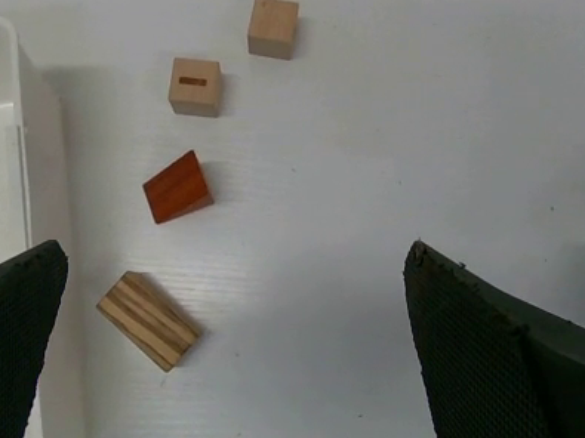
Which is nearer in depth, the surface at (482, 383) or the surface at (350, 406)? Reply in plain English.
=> Closer: the surface at (482, 383)
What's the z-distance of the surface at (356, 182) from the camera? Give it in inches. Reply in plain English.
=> About 15.6 inches from the camera.
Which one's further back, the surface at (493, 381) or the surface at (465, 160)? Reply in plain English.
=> The surface at (465, 160) is the more distant one.
